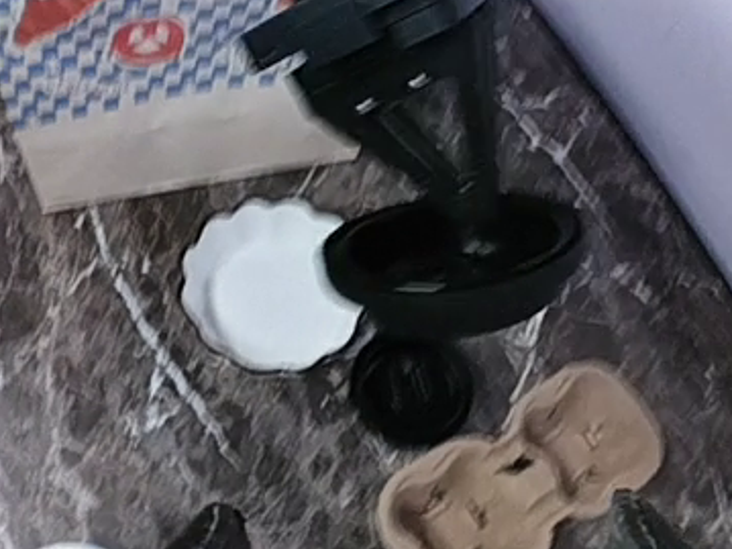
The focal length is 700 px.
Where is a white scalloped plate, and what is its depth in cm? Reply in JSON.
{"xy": [262, 298], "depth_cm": 50.9}
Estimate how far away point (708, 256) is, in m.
0.646
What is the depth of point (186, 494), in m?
0.418
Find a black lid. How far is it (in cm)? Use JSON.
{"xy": [410, 386], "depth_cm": 49.4}
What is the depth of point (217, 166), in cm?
55.9
